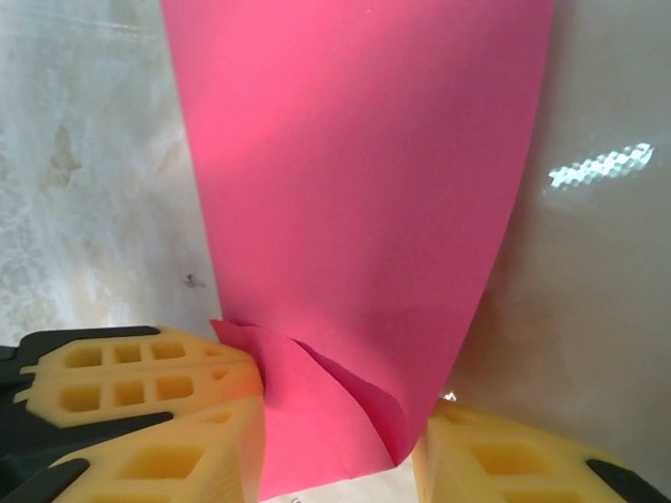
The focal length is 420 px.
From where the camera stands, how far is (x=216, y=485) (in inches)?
2.37

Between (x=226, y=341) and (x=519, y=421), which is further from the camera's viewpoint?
(x=226, y=341)

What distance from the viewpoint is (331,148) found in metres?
0.099

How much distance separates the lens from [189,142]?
140 millimetres

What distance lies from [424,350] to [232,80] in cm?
8.8

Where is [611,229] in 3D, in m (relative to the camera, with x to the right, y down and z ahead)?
(0.045, -0.004, 0.068)

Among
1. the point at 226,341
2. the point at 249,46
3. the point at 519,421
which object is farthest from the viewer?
the point at 226,341

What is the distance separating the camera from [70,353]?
0.410 ft

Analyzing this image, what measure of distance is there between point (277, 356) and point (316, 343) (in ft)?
0.058

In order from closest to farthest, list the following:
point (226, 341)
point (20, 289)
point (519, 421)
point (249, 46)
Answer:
1. point (519, 421)
2. point (249, 46)
3. point (226, 341)
4. point (20, 289)

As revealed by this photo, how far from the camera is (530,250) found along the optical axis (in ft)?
0.254

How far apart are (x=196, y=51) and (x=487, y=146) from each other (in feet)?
0.310

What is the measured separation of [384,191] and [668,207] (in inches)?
1.94

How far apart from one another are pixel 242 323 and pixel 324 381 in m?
0.039

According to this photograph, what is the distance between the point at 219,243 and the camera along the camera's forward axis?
0.139 metres

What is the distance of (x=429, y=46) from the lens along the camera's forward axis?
0.259 ft

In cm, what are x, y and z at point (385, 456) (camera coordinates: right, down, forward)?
(1.3, 5.3, 10.8)

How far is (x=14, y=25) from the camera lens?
227 millimetres

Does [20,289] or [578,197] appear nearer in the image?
[578,197]

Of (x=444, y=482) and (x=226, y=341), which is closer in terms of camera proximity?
(x=444, y=482)

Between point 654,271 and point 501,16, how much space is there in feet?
0.160

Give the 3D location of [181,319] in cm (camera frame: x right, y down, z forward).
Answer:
(-6.4, 2.8, 17.5)

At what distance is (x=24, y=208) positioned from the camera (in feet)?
0.981
